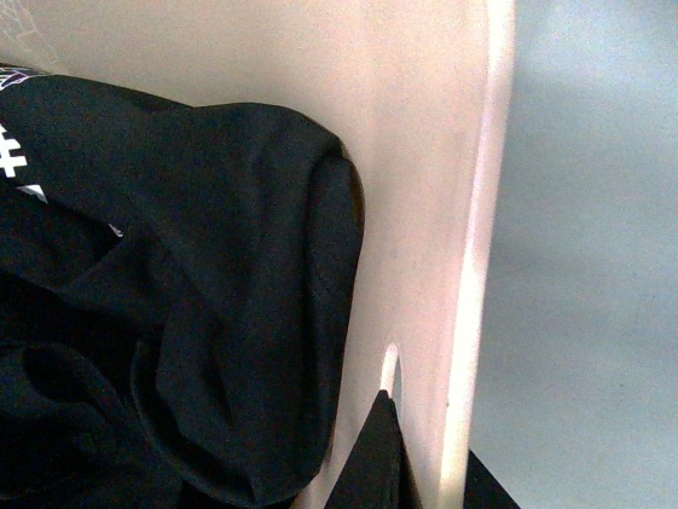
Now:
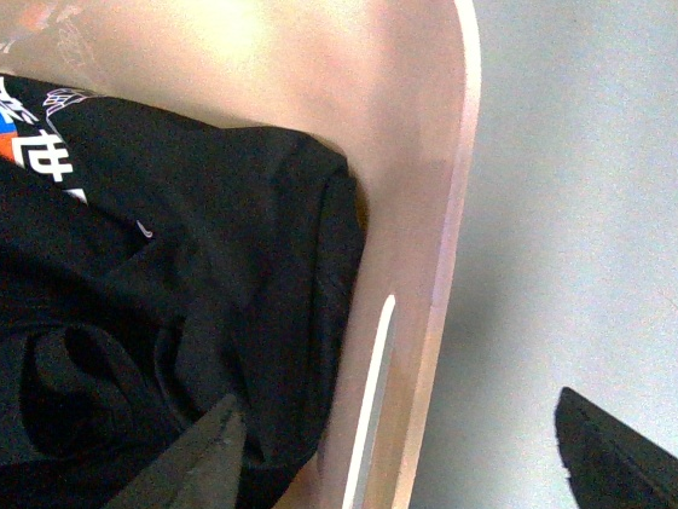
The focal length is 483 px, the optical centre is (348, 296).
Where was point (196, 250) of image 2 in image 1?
[171, 252]
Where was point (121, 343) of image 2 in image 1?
[92, 361]
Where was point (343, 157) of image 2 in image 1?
[335, 136]
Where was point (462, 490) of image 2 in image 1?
hidden
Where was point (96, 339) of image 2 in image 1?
[61, 358]
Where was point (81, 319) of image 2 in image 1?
[44, 336]
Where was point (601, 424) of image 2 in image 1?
on the gripper
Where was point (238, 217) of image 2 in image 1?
[215, 211]
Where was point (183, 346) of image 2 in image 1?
[162, 361]
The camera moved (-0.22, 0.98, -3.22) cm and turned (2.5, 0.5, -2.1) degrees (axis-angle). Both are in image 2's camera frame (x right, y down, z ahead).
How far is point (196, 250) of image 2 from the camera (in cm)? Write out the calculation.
Match in image 1: (171, 252)
Lens distortion: small
Corrected for the turn = (171, 252) rotated by (-2.5, -0.5, 2.1) degrees = (168, 267)
Disparity in x = 168 − 196 = -28 px
Pixels from centre = 168 − 348 = -180 px
Depth = (focal length × move right − pixels from centre × move ahead) / disparity = (483 × (-0.22) − (-180) × (-3.22)) / (-28) = (-106.26 − 579.6) / (-28) = -685.86 / (-28) = 24.5 cm
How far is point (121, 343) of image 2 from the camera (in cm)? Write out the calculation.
Match in image 1: (92, 361)
Lens distortion: small
Corrected for the turn = (92, 361) rotated by (-2.5, -0.5, 2.1) degrees = (82, 373)
Disparity in x = 82 − 121 = -39 px
Pixels from centre = 82 − 348 = -266 px
Depth = (focal length × move right − pixels from centre × move ahead) / disparity = (483 × (-0.22) − (-266) × (-3.22)) / (-39) = (-106.26 − 856.52) / (-39) = -962.78 / (-39) = 24.7 cm
